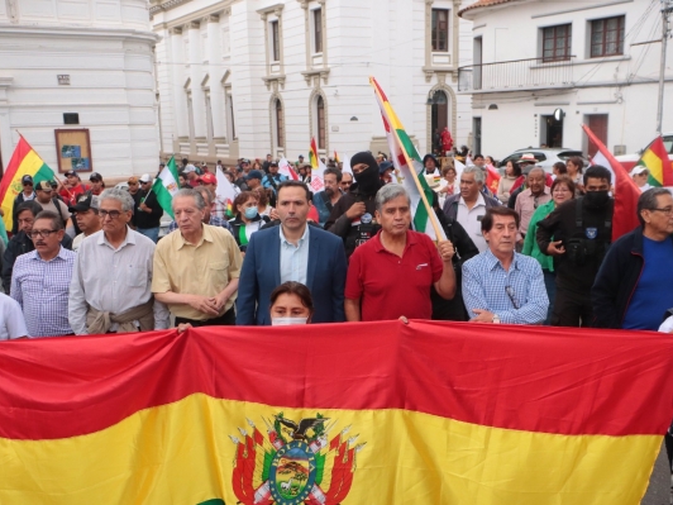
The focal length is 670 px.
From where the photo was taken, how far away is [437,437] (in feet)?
11.0

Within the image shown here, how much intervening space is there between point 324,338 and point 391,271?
992mm

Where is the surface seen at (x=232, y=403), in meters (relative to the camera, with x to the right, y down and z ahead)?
(-0.54, 0.78, 3.50)

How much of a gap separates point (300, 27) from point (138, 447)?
33.2m

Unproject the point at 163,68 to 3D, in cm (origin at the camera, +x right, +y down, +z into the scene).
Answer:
(-1271, -1350, 4958)

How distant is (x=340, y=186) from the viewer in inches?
379

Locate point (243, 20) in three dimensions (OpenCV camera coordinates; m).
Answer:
(-5.19, -12.91, 37.57)

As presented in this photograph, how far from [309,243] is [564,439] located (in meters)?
2.08

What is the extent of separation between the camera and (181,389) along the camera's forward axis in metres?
3.54

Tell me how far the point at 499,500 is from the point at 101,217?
3246mm

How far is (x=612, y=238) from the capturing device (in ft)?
18.3

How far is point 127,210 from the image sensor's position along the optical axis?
495 centimetres

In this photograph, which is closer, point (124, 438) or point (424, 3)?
point (124, 438)

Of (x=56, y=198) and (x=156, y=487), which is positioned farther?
(x=56, y=198)

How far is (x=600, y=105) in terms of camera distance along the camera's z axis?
25.8 m

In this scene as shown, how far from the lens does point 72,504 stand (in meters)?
3.33

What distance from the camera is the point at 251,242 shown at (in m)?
4.59

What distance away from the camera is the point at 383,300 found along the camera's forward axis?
14.2ft

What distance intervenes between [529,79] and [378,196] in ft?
84.9

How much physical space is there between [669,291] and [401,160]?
202 centimetres

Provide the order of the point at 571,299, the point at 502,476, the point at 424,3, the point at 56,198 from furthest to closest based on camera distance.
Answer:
the point at 424,3 > the point at 56,198 > the point at 571,299 > the point at 502,476

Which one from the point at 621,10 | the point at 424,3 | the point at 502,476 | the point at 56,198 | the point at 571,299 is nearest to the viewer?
the point at 502,476

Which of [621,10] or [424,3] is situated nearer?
[621,10]
